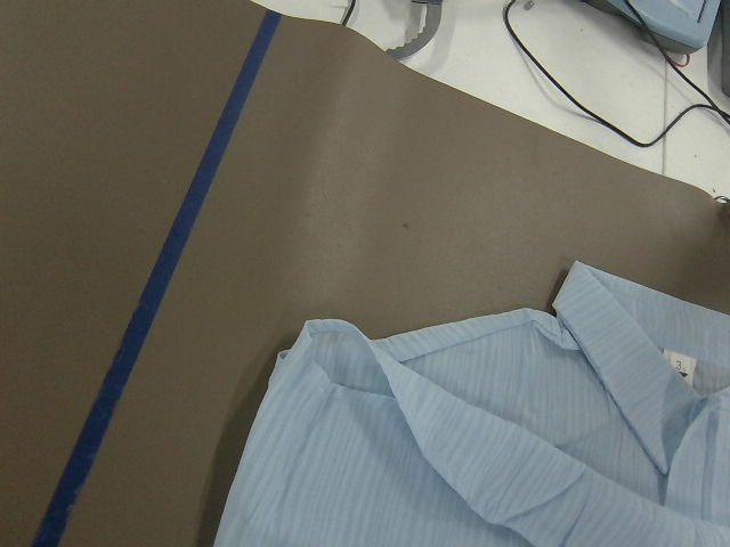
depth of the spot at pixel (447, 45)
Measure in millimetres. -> around 522 millimetres
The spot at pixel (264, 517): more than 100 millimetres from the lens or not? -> yep
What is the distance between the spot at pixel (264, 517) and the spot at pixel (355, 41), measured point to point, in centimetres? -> around 29.6 centimetres
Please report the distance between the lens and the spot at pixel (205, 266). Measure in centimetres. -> around 28.2 centimetres
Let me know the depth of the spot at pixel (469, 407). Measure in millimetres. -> around 297 millimetres
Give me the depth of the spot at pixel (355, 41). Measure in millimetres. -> around 358 millimetres
